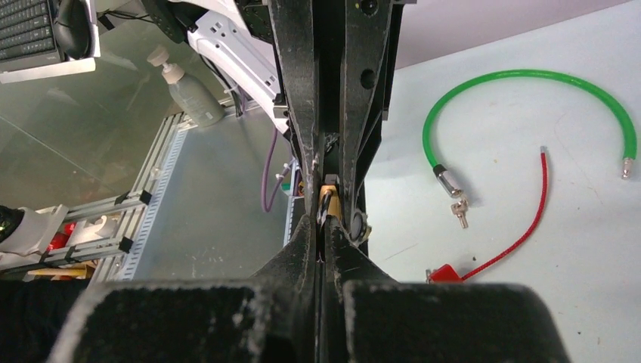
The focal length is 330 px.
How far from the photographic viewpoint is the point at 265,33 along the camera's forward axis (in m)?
0.299

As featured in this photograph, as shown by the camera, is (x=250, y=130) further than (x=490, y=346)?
Yes

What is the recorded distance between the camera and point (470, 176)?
501 millimetres

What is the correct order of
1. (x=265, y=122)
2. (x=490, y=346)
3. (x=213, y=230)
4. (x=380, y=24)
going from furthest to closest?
(x=265, y=122) → (x=213, y=230) → (x=380, y=24) → (x=490, y=346)

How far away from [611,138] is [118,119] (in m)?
1.815

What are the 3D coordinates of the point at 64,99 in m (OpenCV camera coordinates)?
(-1.108, -0.358, 1.378)

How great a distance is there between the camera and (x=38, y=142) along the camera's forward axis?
1319 mm

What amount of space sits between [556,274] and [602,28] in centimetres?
47.3

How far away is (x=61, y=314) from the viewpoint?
69.6 centimetres

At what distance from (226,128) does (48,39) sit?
0.368 m

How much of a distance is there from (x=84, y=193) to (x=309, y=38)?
1773 millimetres

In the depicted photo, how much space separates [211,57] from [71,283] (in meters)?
0.643

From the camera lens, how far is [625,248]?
37.6 centimetres

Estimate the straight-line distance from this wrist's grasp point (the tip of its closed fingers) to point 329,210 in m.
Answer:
0.018

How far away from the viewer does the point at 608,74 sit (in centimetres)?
51.3

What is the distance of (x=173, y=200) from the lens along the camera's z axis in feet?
2.418

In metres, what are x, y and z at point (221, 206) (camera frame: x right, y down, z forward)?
(-0.208, 0.048, 0.669)

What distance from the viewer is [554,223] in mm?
419

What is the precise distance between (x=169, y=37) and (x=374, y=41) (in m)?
0.411

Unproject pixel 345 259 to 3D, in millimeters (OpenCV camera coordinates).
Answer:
(6, 21, 91)

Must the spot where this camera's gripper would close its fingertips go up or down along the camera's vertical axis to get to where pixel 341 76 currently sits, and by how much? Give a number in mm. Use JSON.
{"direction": "up", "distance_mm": 70}

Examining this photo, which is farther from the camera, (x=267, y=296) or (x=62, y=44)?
(x=62, y=44)

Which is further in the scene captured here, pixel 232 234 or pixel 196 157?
pixel 196 157

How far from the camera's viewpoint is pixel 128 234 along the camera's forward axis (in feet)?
2.382

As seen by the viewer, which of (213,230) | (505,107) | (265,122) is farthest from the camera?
(265,122)

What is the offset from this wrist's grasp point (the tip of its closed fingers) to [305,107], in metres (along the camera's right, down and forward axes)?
(-0.009, -0.056, 0.017)

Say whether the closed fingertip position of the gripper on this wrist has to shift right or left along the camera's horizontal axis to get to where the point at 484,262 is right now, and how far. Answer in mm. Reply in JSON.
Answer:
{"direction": "right", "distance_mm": 212}
